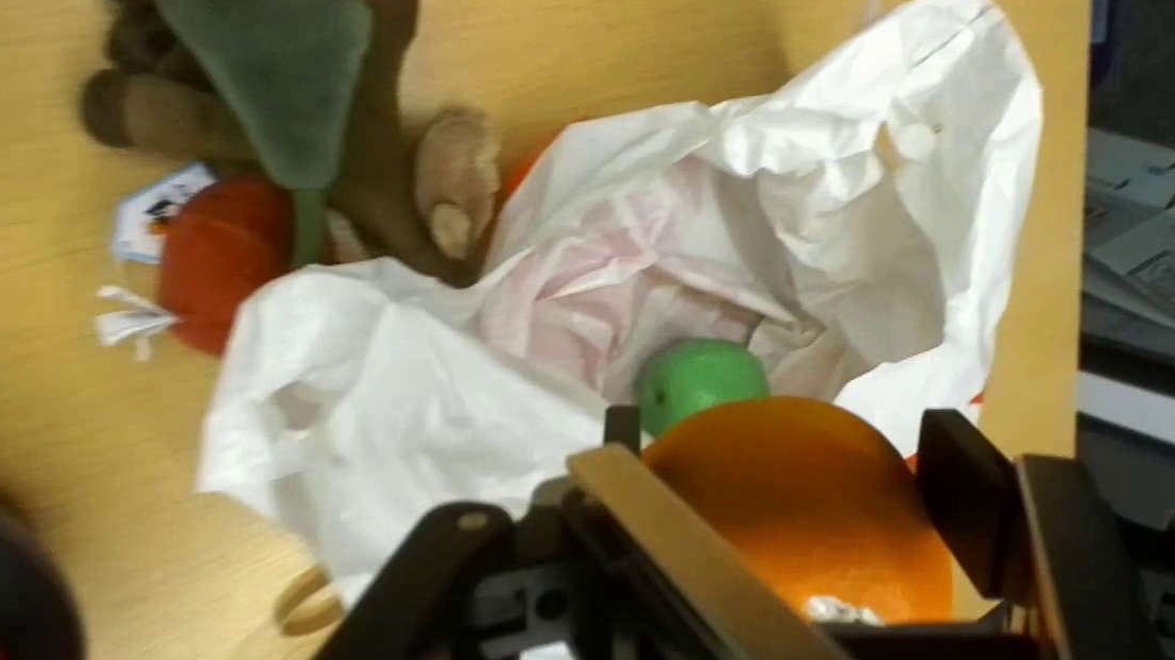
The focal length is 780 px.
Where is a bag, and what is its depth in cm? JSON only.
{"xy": [787, 222], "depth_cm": 45.5}
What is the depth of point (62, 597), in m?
0.312
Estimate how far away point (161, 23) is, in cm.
31.7
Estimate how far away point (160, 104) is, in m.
0.313
